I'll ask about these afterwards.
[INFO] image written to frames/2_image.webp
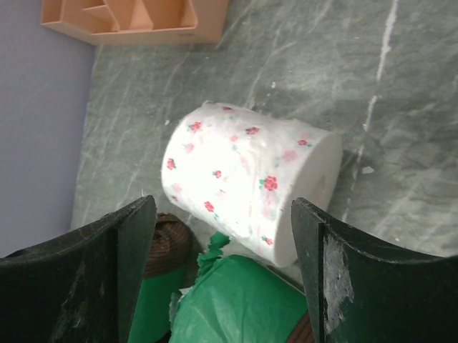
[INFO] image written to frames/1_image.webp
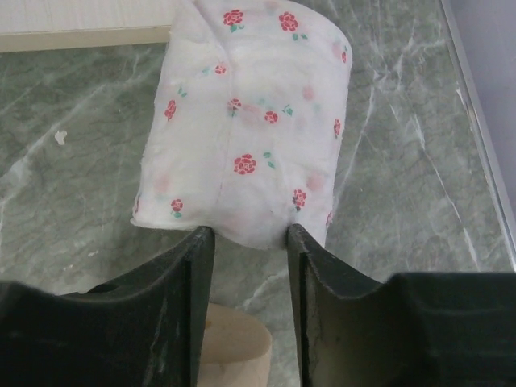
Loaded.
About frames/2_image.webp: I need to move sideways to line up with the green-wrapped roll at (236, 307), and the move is 0.005 m to the right.
